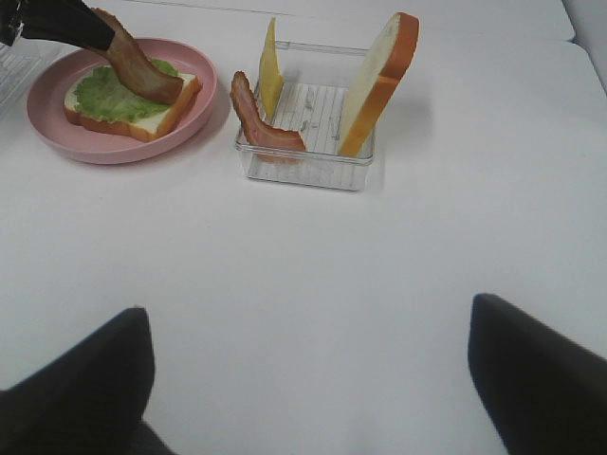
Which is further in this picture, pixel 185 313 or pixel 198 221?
pixel 198 221

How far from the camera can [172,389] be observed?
34.7cm

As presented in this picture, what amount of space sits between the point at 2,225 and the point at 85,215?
0.241ft

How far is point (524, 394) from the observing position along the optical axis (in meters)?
0.096

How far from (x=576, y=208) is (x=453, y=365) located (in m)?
0.218

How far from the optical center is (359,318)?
1.259 ft

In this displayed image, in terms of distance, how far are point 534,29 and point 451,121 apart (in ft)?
0.827

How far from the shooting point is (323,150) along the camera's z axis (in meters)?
0.512

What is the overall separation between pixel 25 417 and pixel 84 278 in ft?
1.198

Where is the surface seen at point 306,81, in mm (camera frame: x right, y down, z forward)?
(4, -159, 589)

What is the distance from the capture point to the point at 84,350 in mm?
94

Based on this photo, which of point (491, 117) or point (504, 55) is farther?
point (504, 55)

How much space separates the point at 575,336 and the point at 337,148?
0.279 m

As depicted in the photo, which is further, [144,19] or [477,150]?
[144,19]

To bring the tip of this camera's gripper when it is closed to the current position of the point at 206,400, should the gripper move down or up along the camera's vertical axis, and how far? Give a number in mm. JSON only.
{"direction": "down", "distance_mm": 105}

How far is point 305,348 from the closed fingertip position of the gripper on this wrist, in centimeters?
25.8

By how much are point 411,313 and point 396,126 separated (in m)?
0.236

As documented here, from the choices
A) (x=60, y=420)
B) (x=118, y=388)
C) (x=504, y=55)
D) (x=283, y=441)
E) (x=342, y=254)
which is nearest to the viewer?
(x=60, y=420)

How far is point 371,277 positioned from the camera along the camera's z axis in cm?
40.9

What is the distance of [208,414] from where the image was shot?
0.336 metres

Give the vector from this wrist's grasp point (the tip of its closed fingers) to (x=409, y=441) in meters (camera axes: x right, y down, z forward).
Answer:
(0.072, 0.126, 0.204)

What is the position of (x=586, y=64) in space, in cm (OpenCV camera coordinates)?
(36.6, -18.8, 61.9)

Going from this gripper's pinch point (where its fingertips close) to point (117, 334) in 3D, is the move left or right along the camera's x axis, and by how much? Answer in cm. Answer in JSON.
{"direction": "left", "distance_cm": 3.9}

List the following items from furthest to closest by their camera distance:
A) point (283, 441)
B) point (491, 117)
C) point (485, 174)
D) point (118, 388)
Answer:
point (491, 117)
point (485, 174)
point (283, 441)
point (118, 388)

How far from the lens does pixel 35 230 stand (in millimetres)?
438

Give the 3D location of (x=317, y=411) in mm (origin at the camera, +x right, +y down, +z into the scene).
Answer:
(10, 142, 336)

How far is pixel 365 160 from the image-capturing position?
43.3 centimetres
